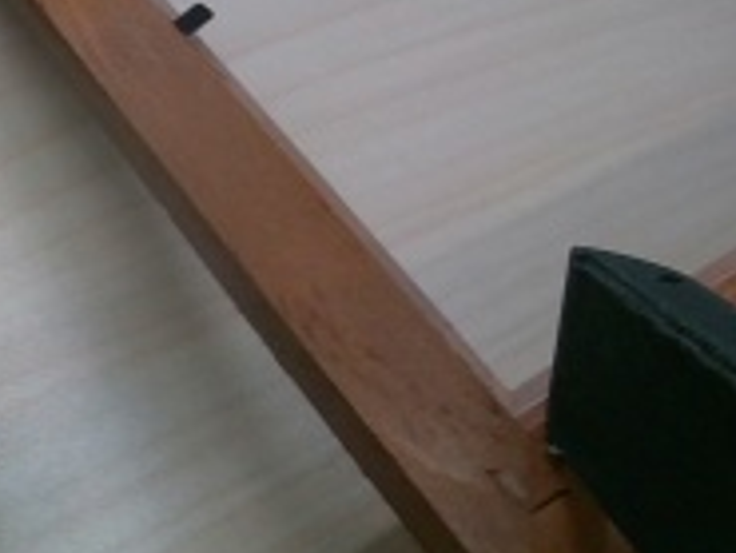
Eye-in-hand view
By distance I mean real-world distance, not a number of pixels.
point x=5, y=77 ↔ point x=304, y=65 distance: 6 cm
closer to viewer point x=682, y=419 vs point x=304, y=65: point x=682, y=419
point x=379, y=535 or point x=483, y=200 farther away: point x=483, y=200
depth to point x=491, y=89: 20 cm
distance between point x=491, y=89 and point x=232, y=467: 11 cm
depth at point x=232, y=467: 14 cm
